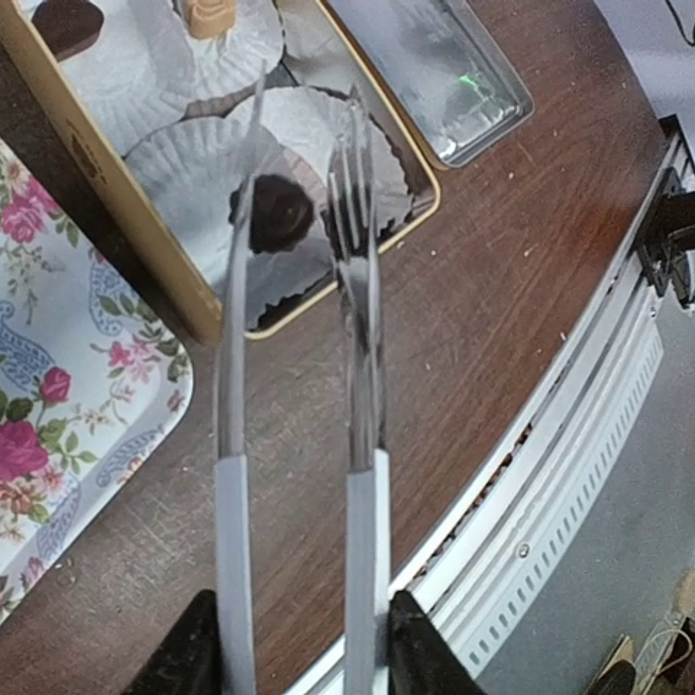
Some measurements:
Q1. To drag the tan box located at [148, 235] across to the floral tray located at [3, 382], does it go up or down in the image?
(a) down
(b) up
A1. (a) down

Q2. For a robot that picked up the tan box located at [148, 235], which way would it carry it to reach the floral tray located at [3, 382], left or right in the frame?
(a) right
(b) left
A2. (b) left

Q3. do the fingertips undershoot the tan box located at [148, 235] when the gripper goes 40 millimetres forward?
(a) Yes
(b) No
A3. (a) Yes

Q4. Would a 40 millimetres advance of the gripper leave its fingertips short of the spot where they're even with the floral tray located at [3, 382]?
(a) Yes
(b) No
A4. (a) Yes

